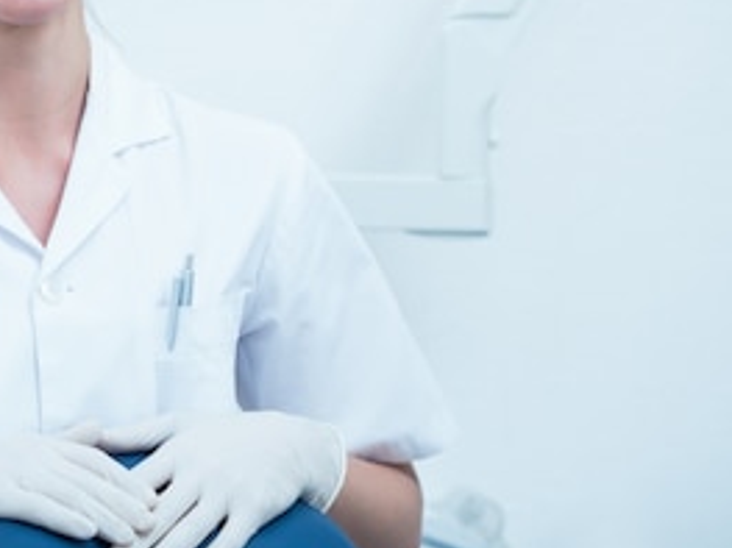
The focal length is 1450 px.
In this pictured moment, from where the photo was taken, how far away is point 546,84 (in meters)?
1.92

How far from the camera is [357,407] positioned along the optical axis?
51.0 inches

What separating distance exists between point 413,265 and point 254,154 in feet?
2.22

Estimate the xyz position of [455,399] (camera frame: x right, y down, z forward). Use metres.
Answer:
(0.12, 0.16, 1.95)

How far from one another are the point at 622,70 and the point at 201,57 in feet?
1.84

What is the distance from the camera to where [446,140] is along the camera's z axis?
5.60 feet

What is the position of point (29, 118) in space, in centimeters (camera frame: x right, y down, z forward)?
(-28, -13, 120)

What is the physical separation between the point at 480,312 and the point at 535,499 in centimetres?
26

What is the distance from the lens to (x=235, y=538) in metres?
0.97

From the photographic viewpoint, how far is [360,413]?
4.25ft

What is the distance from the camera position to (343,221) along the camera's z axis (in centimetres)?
131

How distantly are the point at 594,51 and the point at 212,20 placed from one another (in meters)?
0.51

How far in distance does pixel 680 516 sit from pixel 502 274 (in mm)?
425

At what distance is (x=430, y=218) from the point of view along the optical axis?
67.5 inches

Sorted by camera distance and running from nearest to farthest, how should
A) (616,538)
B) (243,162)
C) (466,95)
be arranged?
(243,162), (466,95), (616,538)

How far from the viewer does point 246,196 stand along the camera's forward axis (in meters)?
1.25

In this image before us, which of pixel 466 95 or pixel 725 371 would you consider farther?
pixel 725 371

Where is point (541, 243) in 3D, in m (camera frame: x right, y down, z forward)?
(0.23, -0.04, 1.96)

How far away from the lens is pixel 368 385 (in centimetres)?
130

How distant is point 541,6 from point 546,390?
20.2 inches

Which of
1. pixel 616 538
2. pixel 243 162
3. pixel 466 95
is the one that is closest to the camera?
pixel 243 162

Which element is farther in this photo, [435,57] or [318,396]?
[435,57]

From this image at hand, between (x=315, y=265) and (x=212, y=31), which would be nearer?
(x=315, y=265)
